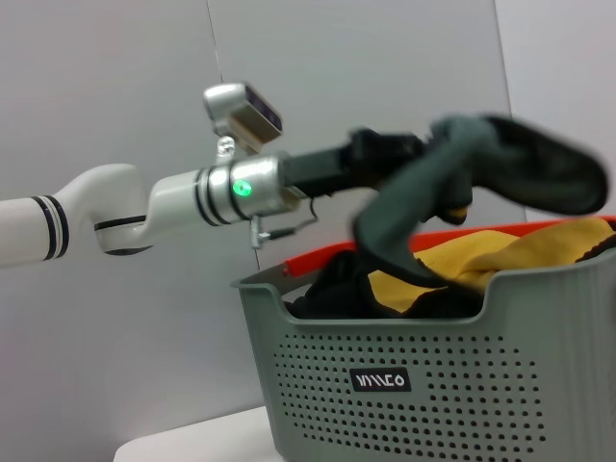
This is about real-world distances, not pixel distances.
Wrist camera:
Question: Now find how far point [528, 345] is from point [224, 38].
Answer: 489 millimeters.

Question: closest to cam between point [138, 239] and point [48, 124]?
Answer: Point [138, 239].

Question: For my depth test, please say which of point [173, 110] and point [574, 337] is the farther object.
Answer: Point [173, 110].

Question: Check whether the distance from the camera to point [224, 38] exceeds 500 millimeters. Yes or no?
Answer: Yes.

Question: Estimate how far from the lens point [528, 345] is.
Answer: 399 millimeters.

